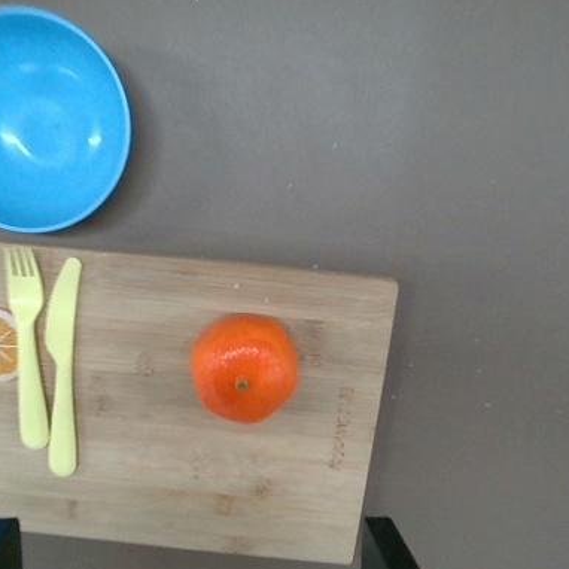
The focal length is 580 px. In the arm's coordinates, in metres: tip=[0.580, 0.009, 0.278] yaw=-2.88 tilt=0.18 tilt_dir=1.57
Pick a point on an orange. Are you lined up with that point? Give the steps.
Orange: pixel (243, 356)
Going straight down, the gripper lands at: (231, 301)
Offset right in the picture ≈ 0.010 m
Offset up in the picture ≈ -0.022 m
Picture right, in the arm's axes = (cos(yaw), sin(yaw)) = (cos(-2.88), sin(-2.88)) = (-0.966, -0.259)
Picture up, in the arm's axes = (-sin(yaw), cos(yaw)) = (0.259, -0.966)
Move = offset right · picture right + offset up · picture up = 0.010 · (-0.966, -0.259) + (-0.022) · (0.259, -0.966) = (-0.015, 0.019) m
Goal = tip + move = (0.580, 0.009) + (-0.015, 0.019) = (0.565, 0.028) m
Distance to move = √((-0.015)² + 0.019²) = 0.024 m
Lined up (within 0.02 m)? 0.024 ≥ 0.02, so no
